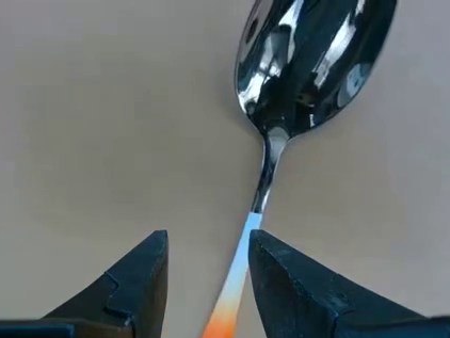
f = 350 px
The planar move that aligns the end effector with the spoon @ (303, 74) is 2.0 cm to the right and 5.3 cm up.
